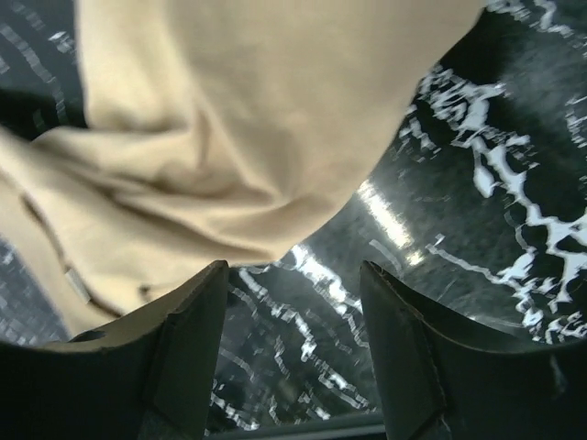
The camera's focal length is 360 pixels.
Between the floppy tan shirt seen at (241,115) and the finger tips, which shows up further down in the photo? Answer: the finger tips
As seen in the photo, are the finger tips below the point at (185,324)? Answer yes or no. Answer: no
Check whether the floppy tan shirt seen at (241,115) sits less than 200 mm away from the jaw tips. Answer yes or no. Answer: yes
